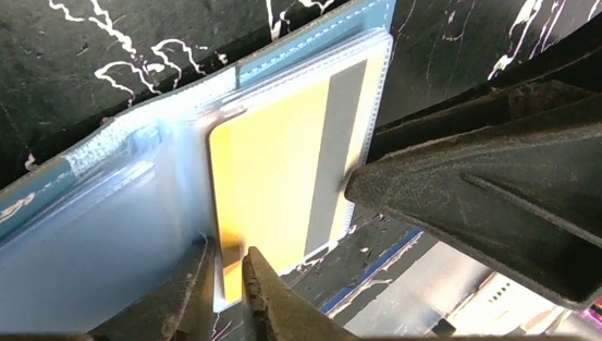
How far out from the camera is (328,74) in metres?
0.125

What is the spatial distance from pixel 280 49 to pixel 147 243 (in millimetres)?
60

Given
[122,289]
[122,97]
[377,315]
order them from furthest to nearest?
[377,315], [122,289], [122,97]

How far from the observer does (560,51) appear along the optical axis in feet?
0.536

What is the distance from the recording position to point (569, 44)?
16.3cm

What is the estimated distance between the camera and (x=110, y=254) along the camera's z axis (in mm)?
111

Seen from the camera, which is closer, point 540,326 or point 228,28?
point 228,28

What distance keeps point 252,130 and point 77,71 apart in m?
0.045

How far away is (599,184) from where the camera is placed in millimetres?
147

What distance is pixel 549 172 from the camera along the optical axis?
14.7 cm

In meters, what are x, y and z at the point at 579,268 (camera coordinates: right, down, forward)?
(0.084, 0.030, 0.155)

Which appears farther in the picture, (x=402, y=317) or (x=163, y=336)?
(x=402, y=317)

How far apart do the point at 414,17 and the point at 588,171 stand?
6.9 cm

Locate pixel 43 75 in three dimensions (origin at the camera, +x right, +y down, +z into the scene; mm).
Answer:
(-47, -17, 80)

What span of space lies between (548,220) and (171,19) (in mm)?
127

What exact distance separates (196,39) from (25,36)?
37mm

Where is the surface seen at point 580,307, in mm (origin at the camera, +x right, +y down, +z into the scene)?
(85, 42, 154)

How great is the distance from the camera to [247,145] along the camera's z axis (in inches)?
4.73

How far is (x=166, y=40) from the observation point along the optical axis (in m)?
0.096

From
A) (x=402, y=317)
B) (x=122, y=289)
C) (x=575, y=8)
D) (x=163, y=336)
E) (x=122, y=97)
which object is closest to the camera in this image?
(x=163, y=336)

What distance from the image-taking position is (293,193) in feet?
0.484

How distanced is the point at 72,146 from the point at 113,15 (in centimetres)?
2.8

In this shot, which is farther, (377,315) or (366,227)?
(377,315)
